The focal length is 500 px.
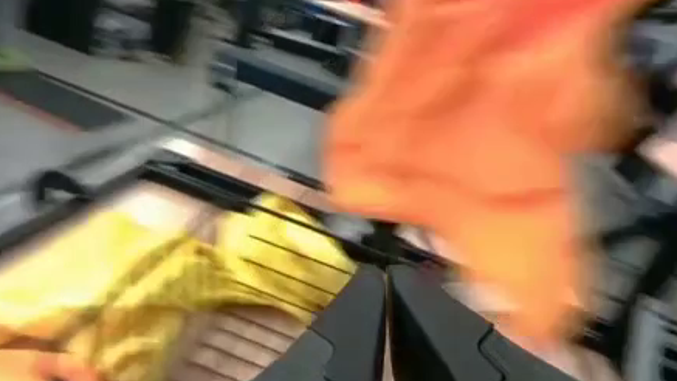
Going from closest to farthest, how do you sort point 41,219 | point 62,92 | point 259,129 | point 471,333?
point 471,333
point 41,219
point 62,92
point 259,129

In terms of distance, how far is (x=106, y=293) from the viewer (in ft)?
1.551

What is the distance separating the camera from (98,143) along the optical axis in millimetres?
2625

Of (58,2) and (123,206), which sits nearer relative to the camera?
(123,206)

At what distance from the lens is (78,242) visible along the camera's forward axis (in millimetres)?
552

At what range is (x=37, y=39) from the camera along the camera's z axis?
12.443ft

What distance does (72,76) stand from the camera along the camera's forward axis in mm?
3344

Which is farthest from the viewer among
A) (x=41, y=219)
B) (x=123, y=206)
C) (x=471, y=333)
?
(x=123, y=206)

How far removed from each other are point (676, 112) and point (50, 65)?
384.7 centimetres

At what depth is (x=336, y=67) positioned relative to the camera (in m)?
1.151

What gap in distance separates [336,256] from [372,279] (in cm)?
50.4

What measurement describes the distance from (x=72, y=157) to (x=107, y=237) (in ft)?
7.025

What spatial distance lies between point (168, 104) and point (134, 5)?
1.411m

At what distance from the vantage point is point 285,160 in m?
3.187

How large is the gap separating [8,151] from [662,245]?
2.570 m

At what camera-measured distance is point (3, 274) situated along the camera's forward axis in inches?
19.11

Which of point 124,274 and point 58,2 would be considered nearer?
point 124,274

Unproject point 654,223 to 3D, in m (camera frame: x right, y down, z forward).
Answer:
(0.401, 0.042, 0.629)

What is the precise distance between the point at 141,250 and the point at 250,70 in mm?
580

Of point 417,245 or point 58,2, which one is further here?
point 58,2

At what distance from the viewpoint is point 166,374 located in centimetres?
44.4

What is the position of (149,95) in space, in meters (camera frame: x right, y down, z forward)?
(-1.305, -0.657, 3.475)

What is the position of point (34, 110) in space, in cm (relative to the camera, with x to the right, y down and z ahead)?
(-166.4, -43.7, 274.5)
